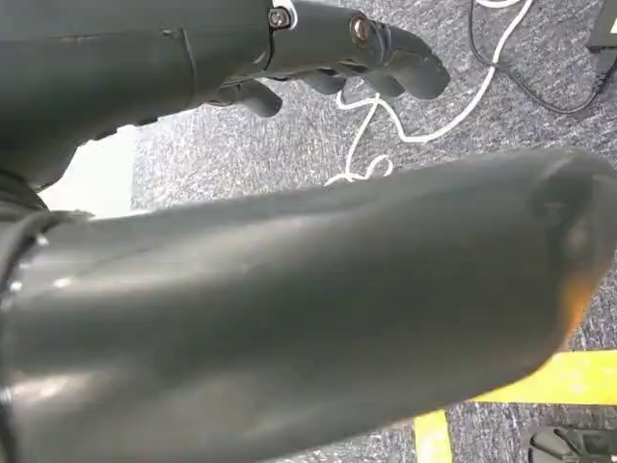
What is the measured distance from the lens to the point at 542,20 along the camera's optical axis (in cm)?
57.0

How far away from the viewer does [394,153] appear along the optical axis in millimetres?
703

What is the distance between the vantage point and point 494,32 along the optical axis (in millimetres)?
623

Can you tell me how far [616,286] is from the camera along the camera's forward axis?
1.454 ft

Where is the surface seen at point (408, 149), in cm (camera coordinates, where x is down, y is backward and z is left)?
(-13.6, -68.4, -16.5)

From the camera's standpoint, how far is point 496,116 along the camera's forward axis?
58.2 cm

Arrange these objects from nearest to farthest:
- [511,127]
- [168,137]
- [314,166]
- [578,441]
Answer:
[578,441]
[511,127]
[314,166]
[168,137]

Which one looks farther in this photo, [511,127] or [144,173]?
[144,173]

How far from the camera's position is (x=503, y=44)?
0.603 metres

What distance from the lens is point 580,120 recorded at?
50.4cm

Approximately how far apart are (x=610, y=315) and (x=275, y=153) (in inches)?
27.32

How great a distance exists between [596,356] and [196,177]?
3.176ft

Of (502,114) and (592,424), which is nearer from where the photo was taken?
(592,424)

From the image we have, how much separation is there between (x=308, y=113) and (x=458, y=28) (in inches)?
13.40

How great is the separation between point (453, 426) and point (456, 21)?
2.060 ft

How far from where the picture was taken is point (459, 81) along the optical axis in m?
0.648

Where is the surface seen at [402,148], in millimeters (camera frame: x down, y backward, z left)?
(-140, -696, -158)
